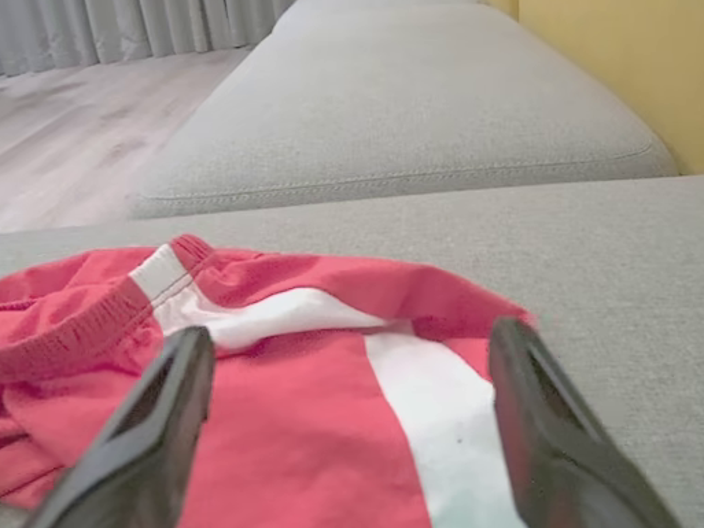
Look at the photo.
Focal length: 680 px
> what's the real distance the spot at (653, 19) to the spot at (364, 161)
About 14.7 inches.
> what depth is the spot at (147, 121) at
About 94.0 inches.
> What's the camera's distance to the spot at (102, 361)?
About 9.7 inches.
